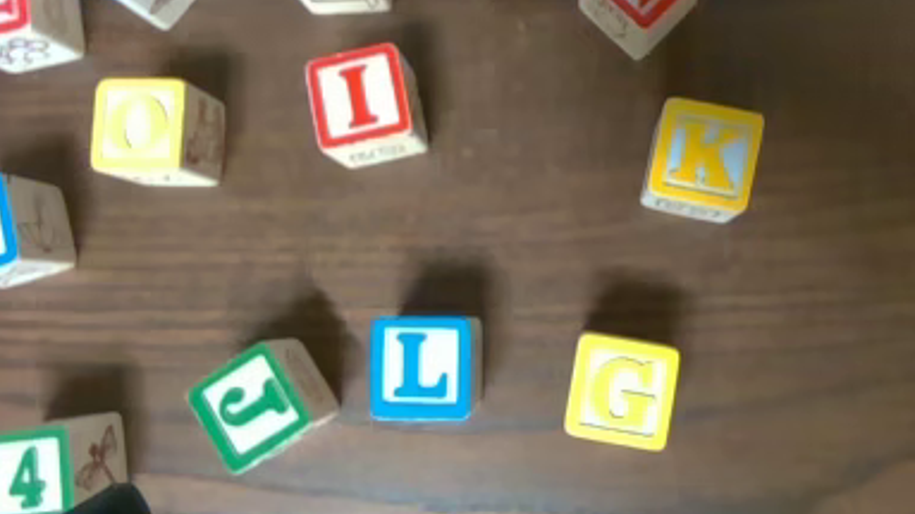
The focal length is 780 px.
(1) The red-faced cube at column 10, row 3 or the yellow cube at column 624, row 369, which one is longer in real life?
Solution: the red-faced cube
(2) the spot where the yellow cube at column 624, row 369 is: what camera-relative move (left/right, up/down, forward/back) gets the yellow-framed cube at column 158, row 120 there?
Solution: 145 mm right; 76 mm down; 16 mm back
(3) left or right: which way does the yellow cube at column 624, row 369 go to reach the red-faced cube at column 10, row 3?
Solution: left
